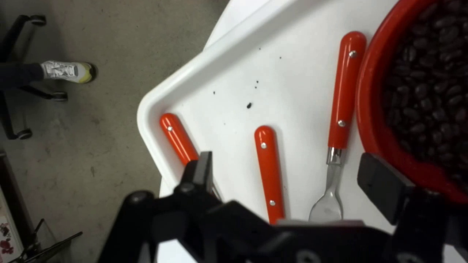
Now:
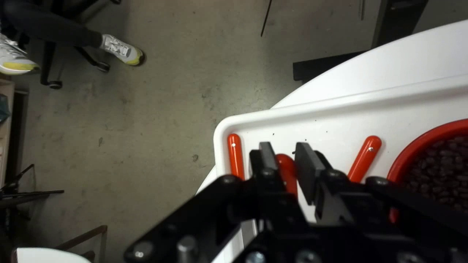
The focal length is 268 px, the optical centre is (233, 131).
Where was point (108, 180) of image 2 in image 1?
[117, 205]
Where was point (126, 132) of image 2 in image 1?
[112, 152]
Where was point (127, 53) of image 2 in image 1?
[75, 72]
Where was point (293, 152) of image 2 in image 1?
[249, 106]
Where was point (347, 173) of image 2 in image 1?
[332, 103]
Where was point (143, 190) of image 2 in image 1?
hidden
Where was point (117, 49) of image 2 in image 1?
[63, 71]
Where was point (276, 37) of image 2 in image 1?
out of view
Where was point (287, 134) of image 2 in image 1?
[232, 84]
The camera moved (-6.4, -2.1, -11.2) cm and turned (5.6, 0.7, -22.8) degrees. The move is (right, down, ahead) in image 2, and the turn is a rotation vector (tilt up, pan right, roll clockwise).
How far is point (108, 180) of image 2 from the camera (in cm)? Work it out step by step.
In image 1: (117, 205)
Lens distortion: small
Without the rotation = (117, 205) rotated by (-5.6, -0.7, 22.8) degrees = (85, 180)
Disparity in x = 85 - 108 = -23 px
Pixels from centre = 85 - 233 = -148 px
Depth = (focal length * move right - pixels from centre * move ahead) / disparity = (268 * (-6.4) - (-148) * (-11.2)) / (-23) = (-1715.2 - 1657.6) / (-23) = -3372.8 / (-23) = 146.6 cm
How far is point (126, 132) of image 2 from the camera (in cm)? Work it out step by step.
In image 1: (112, 152)
Lens distortion: small
Without the rotation = (112, 152) rotated by (-5.6, -0.7, 22.8) degrees = (104, 128)
Disparity in x = 104 - 126 = -22 px
Pixels from centre = 104 - 233 = -129 px
Depth = (focal length * move right - pixels from centre * move ahead) / disparity = (268 * (-6.4) - (-129) * (-11.2)) / (-22) = (-1715.2 - 1444.8) / (-22) = -3160 / (-22) = 143.6 cm
